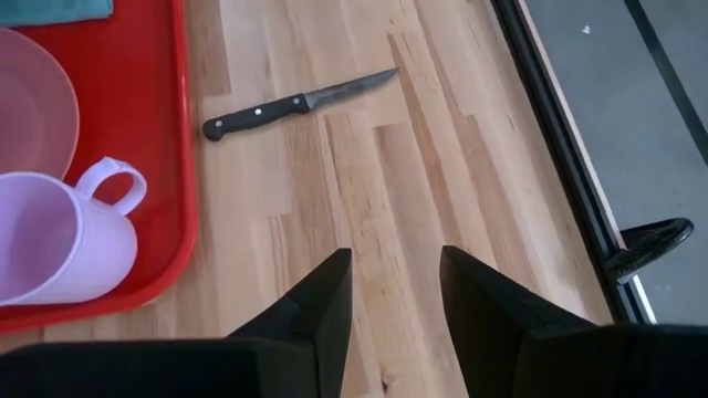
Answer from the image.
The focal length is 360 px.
- Annotating this image, I draw a line starting at the mug and ending at the gripper. Does it head right or left?
= right
- Is 'go right' good advice for getting the gripper to the mug, judging by the camera view?
= no
